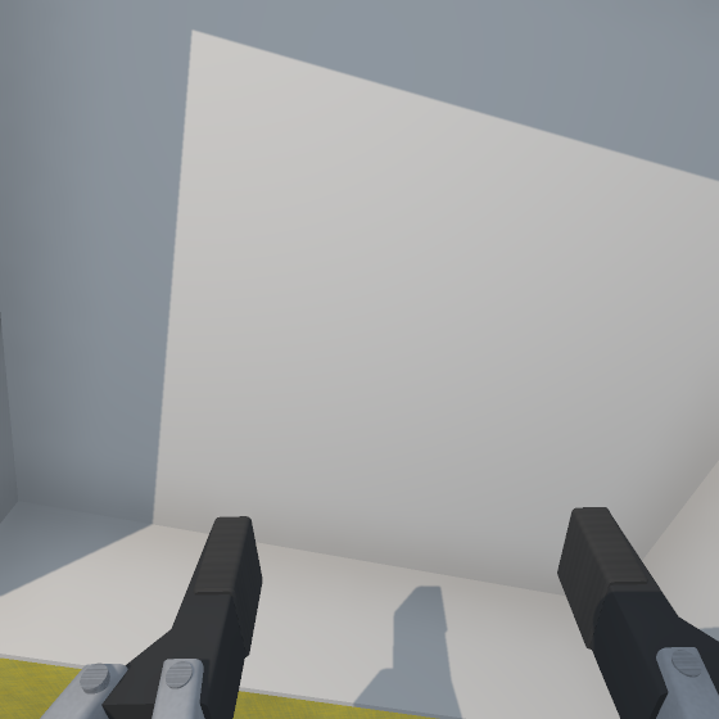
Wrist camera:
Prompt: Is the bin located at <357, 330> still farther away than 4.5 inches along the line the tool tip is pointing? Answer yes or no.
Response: no

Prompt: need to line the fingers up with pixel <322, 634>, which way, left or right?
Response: left

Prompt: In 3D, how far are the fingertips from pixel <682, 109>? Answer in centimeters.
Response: 15.9 centimeters

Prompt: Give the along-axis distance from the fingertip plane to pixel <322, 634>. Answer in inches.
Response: 1.9 inches

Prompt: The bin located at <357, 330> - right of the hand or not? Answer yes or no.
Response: no

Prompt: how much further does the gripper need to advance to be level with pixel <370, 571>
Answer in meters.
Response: 0.084 meters

